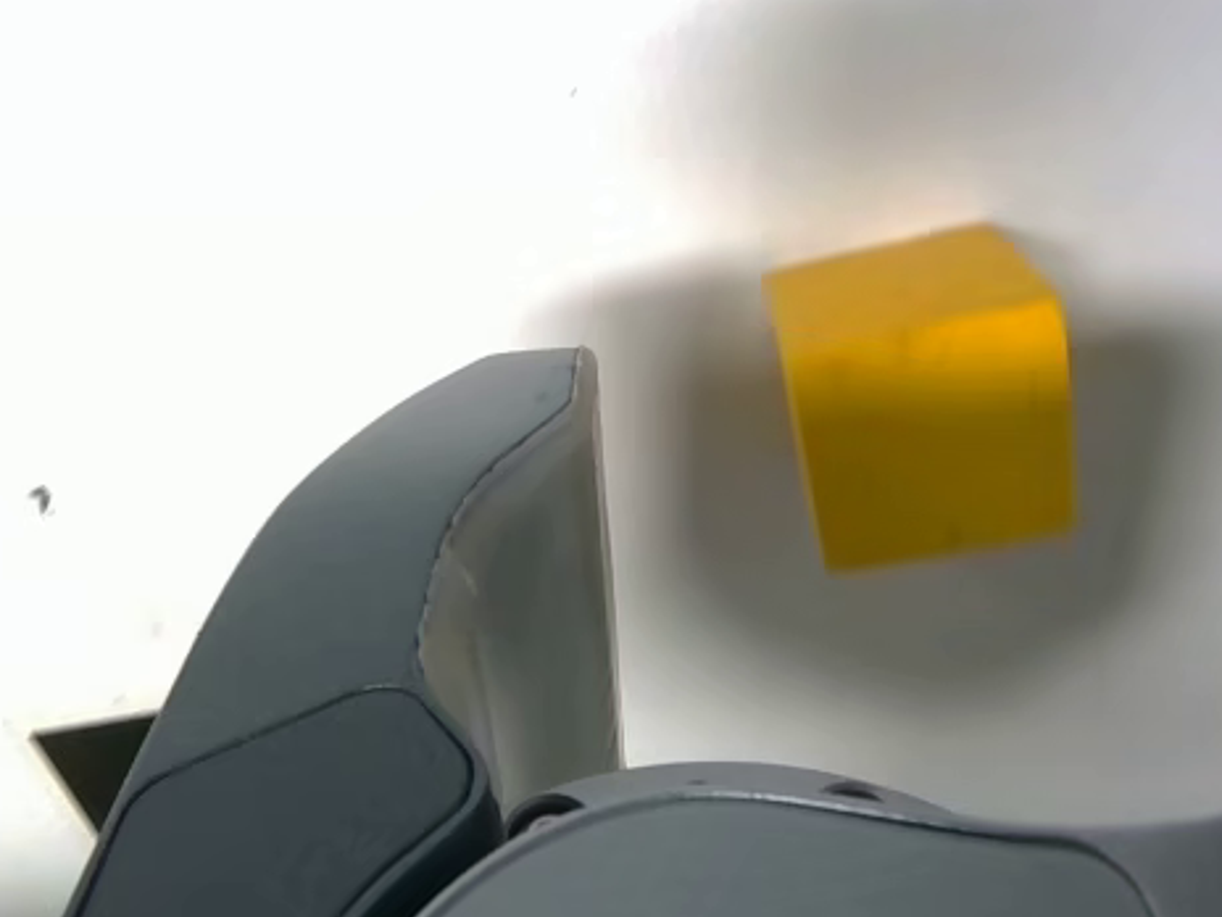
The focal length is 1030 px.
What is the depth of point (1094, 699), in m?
0.229
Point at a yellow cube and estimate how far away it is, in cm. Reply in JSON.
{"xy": [923, 349], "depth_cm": 15.1}
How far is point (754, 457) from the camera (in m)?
0.205
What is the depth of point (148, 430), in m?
0.210
